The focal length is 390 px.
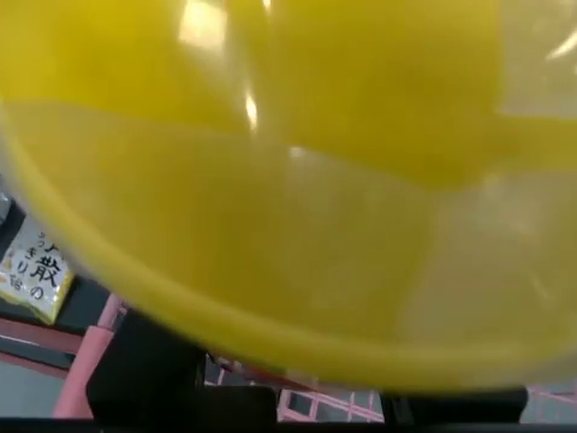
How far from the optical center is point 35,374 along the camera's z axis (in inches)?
37.13

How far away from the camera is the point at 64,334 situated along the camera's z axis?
462 millimetres

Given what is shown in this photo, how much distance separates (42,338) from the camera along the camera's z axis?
1.579 ft

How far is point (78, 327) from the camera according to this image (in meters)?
0.461

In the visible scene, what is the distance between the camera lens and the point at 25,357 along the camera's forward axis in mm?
926

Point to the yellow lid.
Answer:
(263, 156)

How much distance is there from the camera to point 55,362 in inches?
35.66
